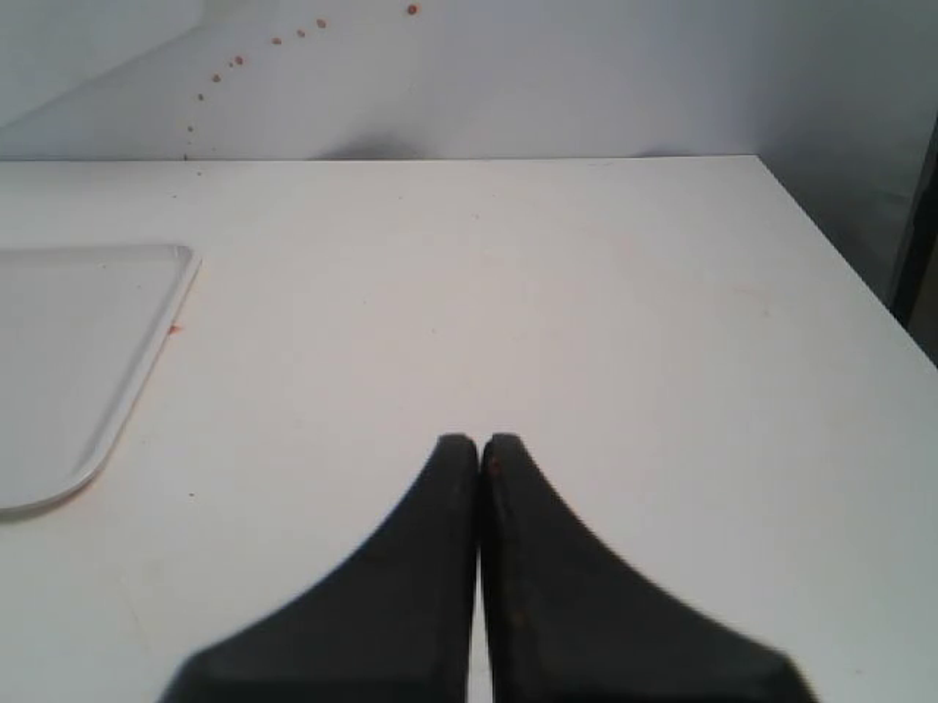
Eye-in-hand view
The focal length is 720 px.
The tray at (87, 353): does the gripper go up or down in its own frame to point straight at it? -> down
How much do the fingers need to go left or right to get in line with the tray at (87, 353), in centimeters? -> left 24.5
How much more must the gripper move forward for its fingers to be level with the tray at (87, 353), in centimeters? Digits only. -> 33.8
